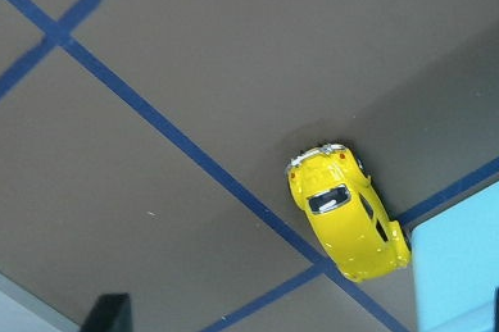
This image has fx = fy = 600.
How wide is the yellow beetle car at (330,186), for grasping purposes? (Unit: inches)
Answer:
That'd be about 1.7 in.
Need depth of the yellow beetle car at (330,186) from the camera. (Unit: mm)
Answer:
Roughly 350 mm from the viewpoint.
